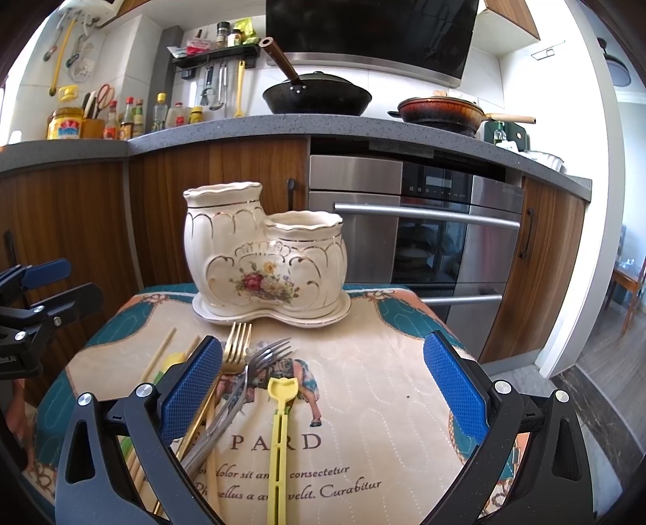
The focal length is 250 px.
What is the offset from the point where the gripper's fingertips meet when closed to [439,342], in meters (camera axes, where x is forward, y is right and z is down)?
(-0.035, 0.048, -0.004)

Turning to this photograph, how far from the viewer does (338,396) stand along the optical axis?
17.9 centimetres

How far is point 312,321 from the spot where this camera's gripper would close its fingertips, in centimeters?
11.9

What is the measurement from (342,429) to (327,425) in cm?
1.2

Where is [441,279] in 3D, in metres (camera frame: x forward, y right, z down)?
(0.596, 0.307, 0.033)

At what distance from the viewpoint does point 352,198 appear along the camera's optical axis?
51.2cm

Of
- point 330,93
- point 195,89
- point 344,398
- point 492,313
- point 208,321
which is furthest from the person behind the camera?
point 195,89

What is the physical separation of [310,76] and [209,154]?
37.5 cm

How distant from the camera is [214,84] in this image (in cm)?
79.3

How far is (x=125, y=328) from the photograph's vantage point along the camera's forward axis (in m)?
0.224

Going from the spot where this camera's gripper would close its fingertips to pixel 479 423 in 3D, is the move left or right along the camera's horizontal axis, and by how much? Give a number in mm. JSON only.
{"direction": "right", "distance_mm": 48}

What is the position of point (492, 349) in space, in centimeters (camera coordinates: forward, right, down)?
(69.6, 59.6, 29.1)

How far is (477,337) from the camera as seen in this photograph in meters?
0.670

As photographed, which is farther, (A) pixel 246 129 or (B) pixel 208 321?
(A) pixel 246 129

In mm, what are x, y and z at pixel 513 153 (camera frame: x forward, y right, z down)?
(444, 481, -288)

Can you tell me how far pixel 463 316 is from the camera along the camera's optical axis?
2.079ft

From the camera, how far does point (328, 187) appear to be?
50.3 cm

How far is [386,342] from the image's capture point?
0.245 m

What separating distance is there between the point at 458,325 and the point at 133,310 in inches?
30.31

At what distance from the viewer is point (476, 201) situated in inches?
20.39

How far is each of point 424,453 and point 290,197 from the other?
0.475 m

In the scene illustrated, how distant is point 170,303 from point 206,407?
0.616ft

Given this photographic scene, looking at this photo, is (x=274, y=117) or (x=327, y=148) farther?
(x=327, y=148)

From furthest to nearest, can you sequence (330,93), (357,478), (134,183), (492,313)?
(492,313) → (330,93) → (134,183) → (357,478)

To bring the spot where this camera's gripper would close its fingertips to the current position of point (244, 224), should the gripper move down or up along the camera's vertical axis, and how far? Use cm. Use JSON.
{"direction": "up", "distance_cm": 7.6}

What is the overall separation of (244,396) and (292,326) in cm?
10.7
